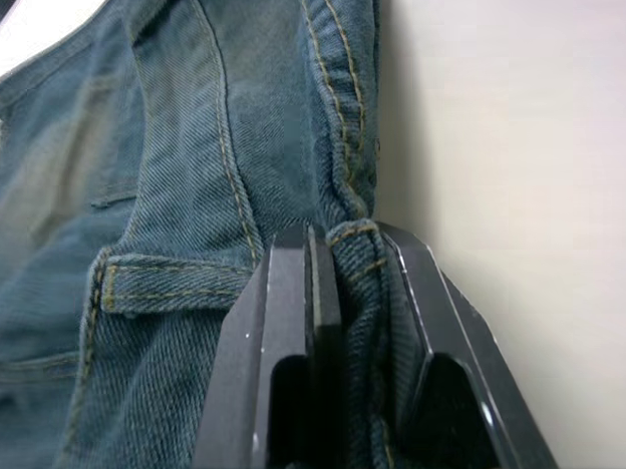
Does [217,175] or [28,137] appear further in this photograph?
[28,137]

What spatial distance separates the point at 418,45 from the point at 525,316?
0.09 m

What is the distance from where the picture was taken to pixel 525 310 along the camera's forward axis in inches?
3.54

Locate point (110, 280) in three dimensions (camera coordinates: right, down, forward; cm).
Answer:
(-5.0, 1.1, 9.8)

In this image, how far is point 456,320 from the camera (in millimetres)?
61

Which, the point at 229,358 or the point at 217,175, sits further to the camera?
the point at 217,175

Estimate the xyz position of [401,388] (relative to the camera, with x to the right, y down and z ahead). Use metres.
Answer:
(0.014, 0.025, 0.063)

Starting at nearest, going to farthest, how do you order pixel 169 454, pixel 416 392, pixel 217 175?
pixel 416 392, pixel 169 454, pixel 217 175

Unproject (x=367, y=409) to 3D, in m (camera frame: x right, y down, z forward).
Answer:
(0.009, 0.030, 0.067)

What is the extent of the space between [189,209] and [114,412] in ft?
0.18

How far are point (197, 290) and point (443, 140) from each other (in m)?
0.08

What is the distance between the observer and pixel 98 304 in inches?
3.81

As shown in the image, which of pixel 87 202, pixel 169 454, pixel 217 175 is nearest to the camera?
pixel 169 454

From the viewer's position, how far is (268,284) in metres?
0.07

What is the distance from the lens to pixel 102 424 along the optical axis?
0.295ft

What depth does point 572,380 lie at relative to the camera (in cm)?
8.0

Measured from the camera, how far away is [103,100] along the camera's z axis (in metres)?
0.22

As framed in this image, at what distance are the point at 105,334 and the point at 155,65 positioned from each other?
0.467 feet

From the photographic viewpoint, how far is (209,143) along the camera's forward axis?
126 mm

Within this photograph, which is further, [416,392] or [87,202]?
[87,202]

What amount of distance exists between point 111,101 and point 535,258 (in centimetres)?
21.9

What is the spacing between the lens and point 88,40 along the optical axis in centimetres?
24.4

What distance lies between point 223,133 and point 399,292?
8.4 centimetres
